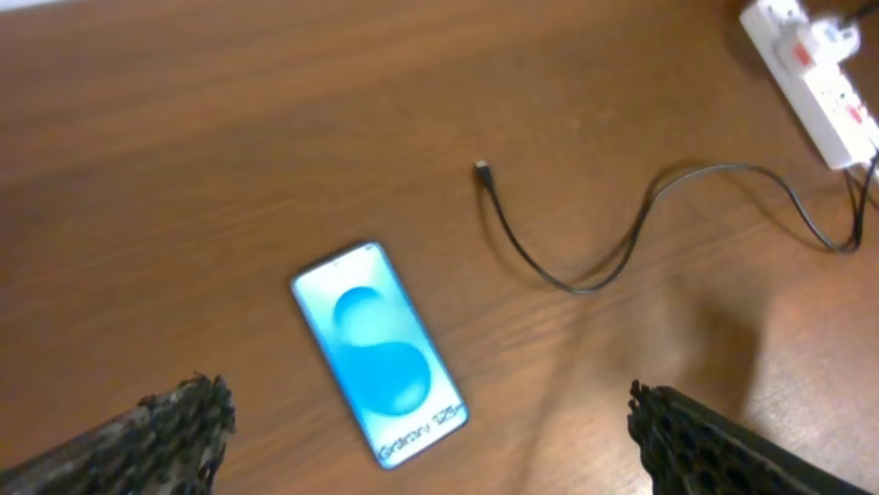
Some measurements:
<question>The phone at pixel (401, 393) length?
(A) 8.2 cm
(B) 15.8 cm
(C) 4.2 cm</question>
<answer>(B) 15.8 cm</answer>
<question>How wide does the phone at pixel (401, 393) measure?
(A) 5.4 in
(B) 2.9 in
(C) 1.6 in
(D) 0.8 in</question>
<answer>(B) 2.9 in</answer>
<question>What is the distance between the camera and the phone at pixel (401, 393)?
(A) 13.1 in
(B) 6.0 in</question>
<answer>(A) 13.1 in</answer>
